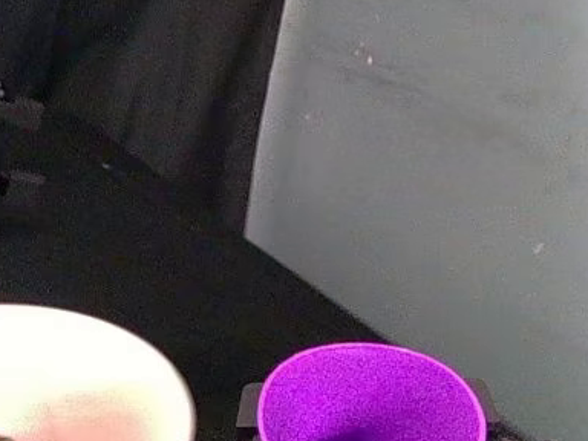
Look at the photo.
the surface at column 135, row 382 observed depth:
27.2 centimeters
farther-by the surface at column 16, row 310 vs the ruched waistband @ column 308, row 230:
ruched waistband not found
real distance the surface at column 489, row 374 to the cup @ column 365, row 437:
64.2 centimeters
